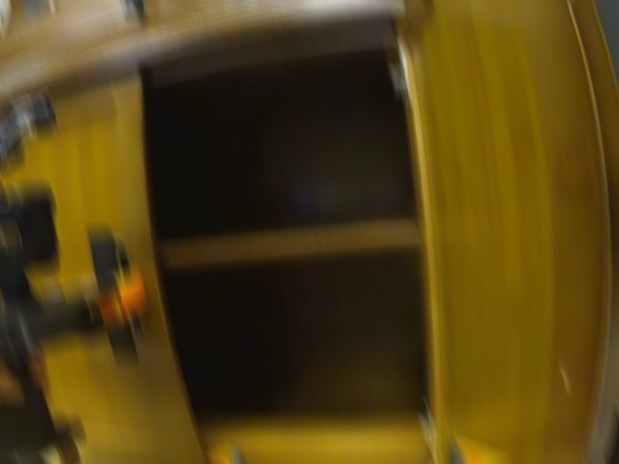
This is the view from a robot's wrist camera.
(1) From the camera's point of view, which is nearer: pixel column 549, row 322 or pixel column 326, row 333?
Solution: Pixel column 549, row 322
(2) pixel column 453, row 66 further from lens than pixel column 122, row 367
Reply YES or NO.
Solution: NO
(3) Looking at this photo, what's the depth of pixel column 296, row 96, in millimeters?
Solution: 712 mm
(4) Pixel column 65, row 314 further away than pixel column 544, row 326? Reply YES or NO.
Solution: YES
